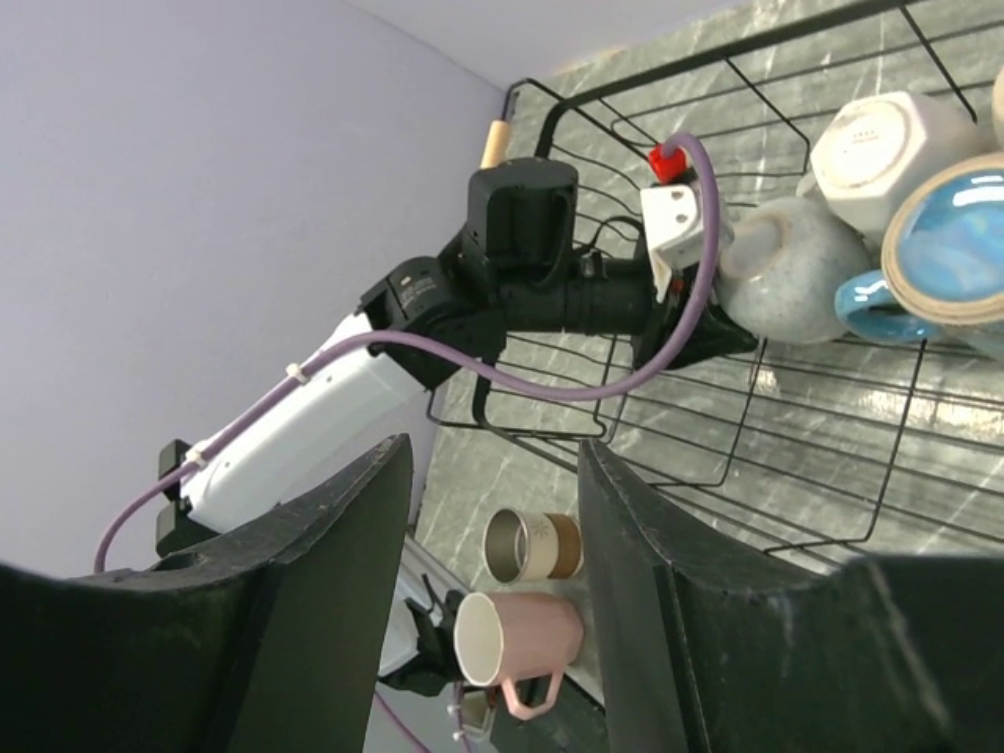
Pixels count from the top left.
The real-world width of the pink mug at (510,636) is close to 4.5 inches.
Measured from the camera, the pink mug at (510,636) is 22.1 inches away.
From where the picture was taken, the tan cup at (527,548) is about 23.7 inches away.
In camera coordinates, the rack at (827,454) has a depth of 18.1 inches.
